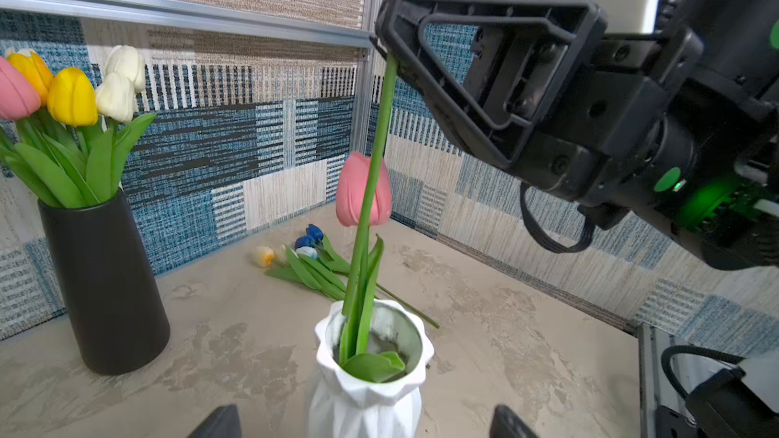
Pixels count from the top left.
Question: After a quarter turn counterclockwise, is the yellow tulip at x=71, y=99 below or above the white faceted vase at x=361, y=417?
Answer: Below

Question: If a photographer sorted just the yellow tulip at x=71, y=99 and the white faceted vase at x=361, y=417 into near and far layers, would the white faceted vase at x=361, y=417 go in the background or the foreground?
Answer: The foreground

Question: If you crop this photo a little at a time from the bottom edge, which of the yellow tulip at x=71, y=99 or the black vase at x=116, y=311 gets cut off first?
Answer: The black vase

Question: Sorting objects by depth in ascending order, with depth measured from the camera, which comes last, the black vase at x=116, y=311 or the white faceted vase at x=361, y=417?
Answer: The black vase

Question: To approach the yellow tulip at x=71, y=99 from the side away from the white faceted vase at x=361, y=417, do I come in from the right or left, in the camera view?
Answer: Left

